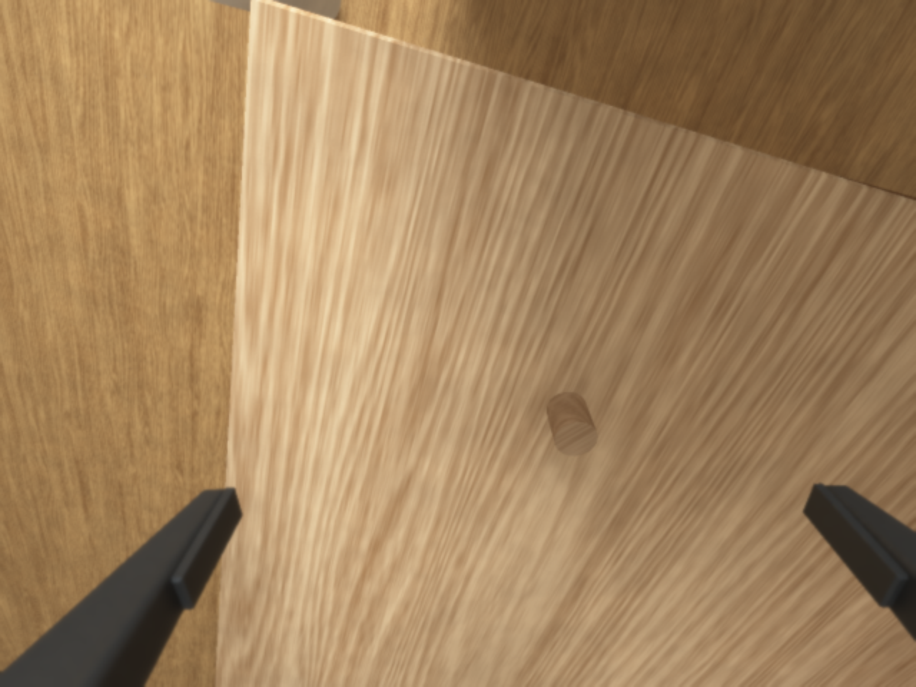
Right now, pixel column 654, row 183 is 9.6 in from the gripper tips.
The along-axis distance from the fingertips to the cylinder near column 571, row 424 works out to 7.6 in.
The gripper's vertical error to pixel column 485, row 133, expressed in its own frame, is 2.0 in up.
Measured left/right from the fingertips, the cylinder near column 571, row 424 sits 2.4 in to the right.
